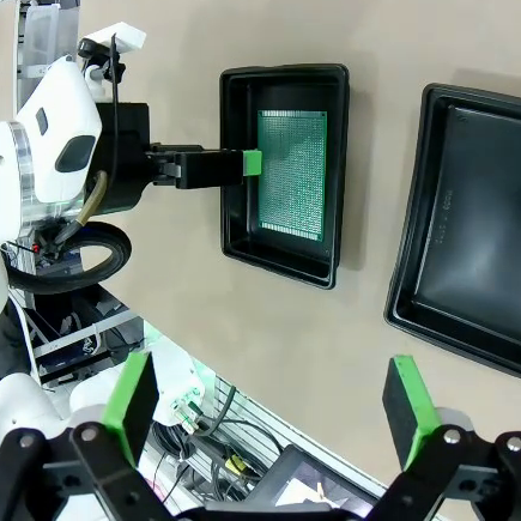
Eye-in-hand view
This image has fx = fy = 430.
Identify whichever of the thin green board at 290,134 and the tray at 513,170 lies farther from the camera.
thin green board
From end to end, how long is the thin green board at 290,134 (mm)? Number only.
119
